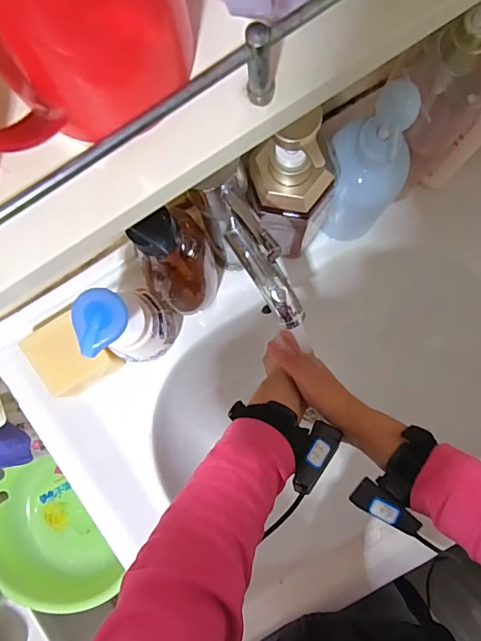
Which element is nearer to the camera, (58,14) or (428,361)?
(58,14)

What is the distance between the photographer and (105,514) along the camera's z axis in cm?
49.6

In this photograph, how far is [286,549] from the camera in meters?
0.513

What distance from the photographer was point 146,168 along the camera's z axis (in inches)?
8.51

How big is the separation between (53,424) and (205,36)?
427mm

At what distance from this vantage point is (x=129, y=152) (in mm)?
216

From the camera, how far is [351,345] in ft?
1.991

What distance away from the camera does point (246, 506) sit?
33.9cm

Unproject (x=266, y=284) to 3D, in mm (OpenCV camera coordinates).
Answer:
(25, -28, 429)

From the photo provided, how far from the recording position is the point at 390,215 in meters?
0.557

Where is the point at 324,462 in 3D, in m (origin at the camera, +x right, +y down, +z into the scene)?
(0.083, 0.140, 0.414)

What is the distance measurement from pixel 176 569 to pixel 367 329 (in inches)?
16.44

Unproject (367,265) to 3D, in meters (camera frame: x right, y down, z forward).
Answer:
(0.163, -0.063, 0.581)

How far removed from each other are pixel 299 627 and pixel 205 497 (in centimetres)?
20.4

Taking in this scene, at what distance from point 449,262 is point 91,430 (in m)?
0.467

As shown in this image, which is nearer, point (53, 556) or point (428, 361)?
point (428, 361)

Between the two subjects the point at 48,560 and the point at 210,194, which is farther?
the point at 48,560

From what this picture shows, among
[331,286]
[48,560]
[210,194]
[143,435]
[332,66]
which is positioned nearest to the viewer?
[332,66]

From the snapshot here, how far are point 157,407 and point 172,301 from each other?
0.154m

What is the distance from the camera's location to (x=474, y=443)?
0.511 metres

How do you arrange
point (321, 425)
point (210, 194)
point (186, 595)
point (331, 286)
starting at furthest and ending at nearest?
point (331, 286), point (321, 425), point (210, 194), point (186, 595)

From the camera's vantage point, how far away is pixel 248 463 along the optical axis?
0.365m

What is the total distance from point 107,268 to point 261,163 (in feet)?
0.706
